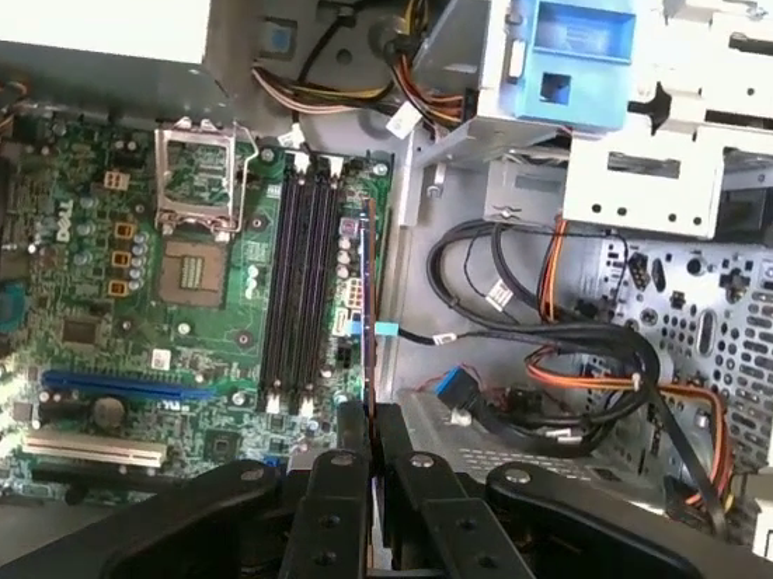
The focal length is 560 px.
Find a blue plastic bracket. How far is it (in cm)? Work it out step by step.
Position in the image: (570, 20)
Opposite edges: (514, 6), (635, 20)
Size in the image = sqrt((635 - 514)^2 + (20 - 6)^2) = 122 px
Actual size ≈ 4.5 cm
Distance from the camera = focal length * actual size / size in the image = 560 * 4.5 / 122 = 20.7 cm
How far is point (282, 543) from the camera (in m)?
0.11
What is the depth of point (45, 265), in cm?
34.9
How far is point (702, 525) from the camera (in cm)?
22.6
